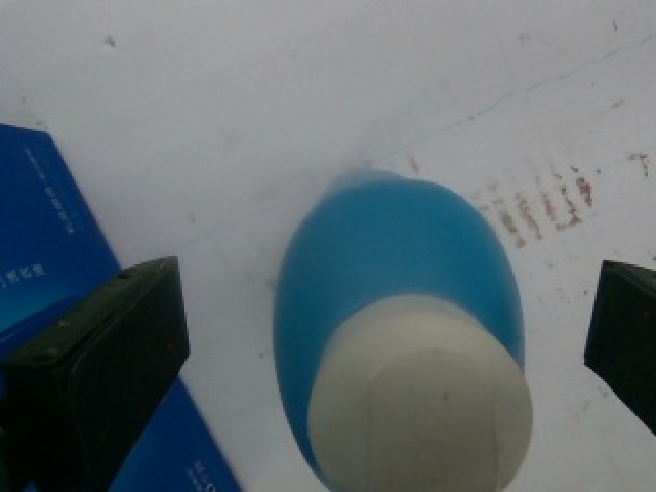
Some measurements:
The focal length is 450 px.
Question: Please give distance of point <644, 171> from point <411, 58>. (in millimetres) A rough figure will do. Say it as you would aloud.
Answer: one hundred fifty-six millimetres

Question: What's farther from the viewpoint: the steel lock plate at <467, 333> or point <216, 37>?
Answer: steel lock plate not found

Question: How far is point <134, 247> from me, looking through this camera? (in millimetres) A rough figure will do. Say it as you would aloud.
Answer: two hundred fifty-four millimetres

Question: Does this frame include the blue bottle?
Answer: yes

